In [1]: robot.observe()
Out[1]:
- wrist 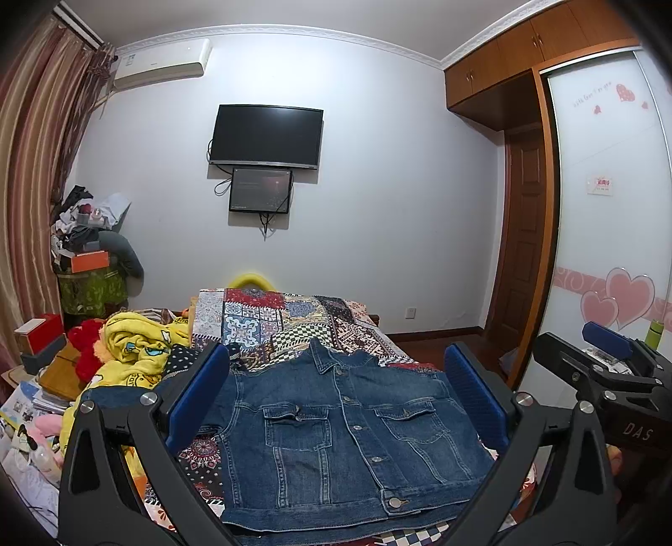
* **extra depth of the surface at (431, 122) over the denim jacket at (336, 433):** 4.5 ft
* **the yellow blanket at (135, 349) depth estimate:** 1.7 ft
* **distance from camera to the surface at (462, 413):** 1.4 ft
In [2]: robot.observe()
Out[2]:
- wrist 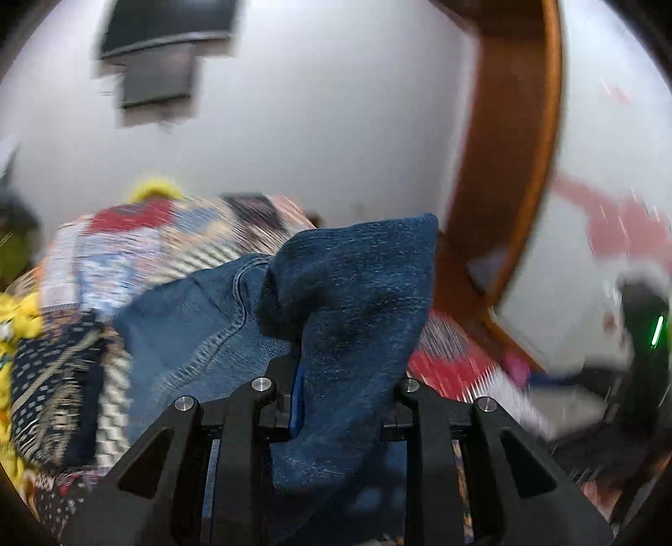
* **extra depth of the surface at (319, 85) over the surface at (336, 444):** 3.5 ft
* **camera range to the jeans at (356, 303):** 0.3 ft
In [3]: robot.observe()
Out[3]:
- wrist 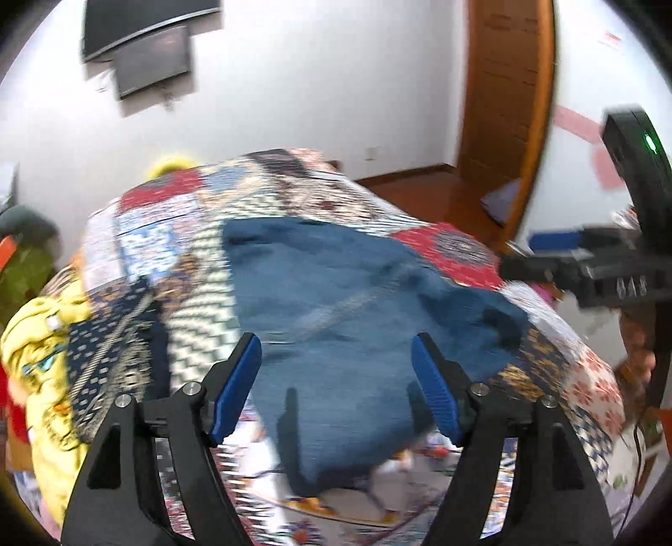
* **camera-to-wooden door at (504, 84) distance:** 3.7 ft
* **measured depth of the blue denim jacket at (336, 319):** 0.7 ft
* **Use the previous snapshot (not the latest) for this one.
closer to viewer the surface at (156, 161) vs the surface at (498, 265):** the surface at (156, 161)
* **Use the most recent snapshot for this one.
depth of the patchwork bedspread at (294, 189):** 1.9 ft
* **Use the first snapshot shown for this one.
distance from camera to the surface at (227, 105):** 4.4 ft
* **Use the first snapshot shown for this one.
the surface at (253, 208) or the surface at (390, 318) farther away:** the surface at (390, 318)
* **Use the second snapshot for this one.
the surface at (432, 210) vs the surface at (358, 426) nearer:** the surface at (358, 426)
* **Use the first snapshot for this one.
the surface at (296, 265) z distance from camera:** 5.8 ft
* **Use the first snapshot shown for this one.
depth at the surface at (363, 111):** 5.3 ft
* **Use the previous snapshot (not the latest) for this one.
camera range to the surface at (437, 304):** 4.2 ft
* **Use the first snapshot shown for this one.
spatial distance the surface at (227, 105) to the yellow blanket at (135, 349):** 5.1 ft
